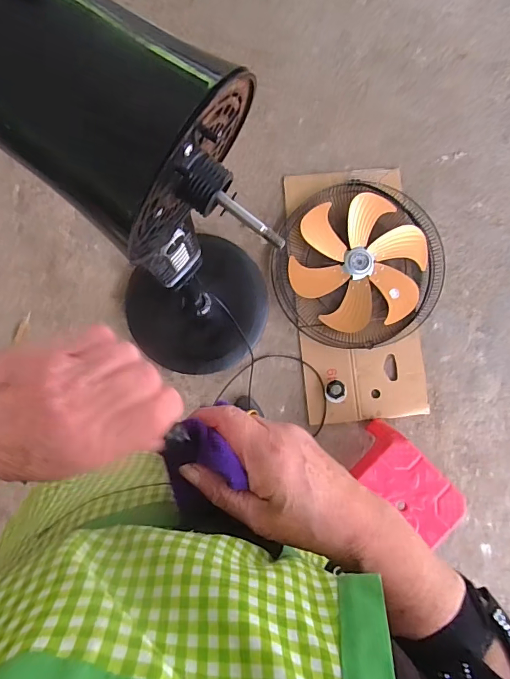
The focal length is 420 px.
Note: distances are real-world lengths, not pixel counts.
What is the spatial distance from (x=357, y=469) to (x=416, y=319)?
486 millimetres

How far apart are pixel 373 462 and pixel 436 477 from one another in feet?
0.536

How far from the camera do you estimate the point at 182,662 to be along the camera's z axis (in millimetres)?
177

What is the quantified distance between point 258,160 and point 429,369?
2.814ft

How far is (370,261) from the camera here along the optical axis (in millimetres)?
1277

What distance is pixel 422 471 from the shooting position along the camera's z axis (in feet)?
3.574

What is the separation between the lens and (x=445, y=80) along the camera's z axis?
53.37 inches

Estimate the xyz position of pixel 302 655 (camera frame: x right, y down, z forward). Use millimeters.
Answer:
(20, 137, 180)

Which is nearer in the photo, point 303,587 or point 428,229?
point 303,587

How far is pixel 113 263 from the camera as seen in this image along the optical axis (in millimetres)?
1302

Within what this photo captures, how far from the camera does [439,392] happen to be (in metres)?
1.307

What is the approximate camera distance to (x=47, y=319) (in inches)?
48.71

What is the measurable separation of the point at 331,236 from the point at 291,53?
624mm

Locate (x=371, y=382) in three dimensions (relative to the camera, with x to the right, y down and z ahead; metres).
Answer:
(0.361, 0.134, 1.289)

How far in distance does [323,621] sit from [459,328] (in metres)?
1.297

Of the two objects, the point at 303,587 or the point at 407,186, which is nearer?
the point at 303,587

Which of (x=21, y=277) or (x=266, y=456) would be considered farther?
(x=21, y=277)

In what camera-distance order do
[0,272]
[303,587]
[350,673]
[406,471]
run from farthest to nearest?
[0,272] > [406,471] > [303,587] > [350,673]

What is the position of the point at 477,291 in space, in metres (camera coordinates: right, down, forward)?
(0.718, -0.156, 1.343)

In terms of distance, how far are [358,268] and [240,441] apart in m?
1.110

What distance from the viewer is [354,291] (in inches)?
50.05

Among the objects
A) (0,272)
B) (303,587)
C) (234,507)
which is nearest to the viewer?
(303,587)

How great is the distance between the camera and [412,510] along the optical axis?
3.569 feet
